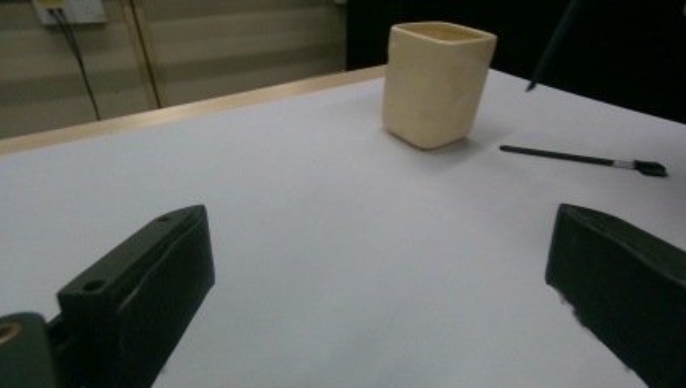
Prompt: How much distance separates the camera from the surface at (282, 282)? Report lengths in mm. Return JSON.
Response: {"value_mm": 221}

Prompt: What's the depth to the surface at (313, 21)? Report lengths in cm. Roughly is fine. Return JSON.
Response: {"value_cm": 165}

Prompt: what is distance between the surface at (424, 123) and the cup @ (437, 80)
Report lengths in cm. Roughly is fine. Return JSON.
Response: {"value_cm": 4}

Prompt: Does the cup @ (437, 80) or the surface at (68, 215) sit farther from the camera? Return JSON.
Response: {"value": "cup @ (437, 80)"}

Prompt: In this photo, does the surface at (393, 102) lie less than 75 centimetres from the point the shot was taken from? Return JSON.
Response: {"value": true}

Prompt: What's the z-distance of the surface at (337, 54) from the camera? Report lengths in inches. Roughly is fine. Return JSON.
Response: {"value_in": 72}

